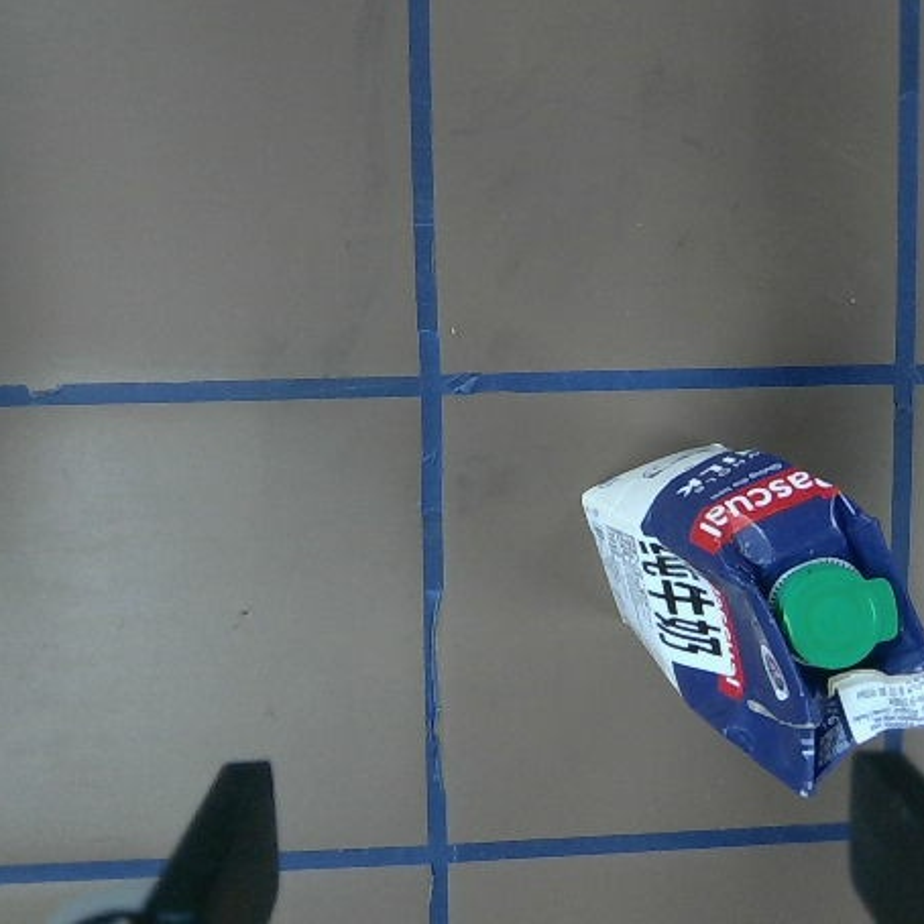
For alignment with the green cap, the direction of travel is right.
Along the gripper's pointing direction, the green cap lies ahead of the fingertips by thirteen centimetres.
